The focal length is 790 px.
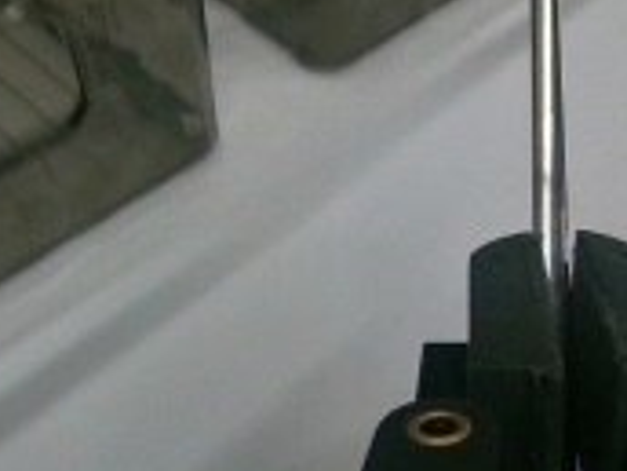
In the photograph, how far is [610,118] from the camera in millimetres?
229

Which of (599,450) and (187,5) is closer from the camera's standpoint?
(599,450)

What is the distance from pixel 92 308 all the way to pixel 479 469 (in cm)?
14.2

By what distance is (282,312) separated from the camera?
18.8cm

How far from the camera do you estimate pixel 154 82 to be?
184 mm

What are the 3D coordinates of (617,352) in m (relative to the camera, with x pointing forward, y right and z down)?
(0.072, 0.029, 0.011)

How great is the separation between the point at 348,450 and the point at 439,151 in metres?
0.090

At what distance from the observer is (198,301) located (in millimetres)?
190

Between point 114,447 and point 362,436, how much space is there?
0.049 meters

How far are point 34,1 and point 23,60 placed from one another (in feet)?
0.283

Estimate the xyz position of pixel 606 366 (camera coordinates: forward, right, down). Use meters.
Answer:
(0.074, 0.029, 0.013)

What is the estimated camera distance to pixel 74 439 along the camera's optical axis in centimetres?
17.0

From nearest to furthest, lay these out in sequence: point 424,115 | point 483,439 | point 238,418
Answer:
1. point 483,439
2. point 238,418
3. point 424,115

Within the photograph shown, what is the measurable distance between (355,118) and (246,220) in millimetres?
46

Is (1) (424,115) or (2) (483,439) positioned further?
(1) (424,115)

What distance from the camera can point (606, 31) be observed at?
254 mm

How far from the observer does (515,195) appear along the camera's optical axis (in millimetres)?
211

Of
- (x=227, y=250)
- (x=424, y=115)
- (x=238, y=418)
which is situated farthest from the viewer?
(x=424, y=115)

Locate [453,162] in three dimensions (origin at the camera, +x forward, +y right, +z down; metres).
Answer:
(0.217, 0.039, -0.020)

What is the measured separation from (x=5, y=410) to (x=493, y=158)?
0.132 meters

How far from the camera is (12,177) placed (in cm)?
17.4

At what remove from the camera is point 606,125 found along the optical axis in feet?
0.745
